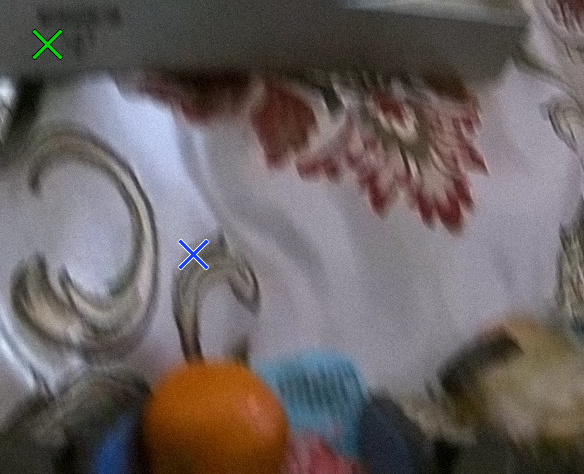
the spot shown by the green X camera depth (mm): 173
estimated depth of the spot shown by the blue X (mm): 172
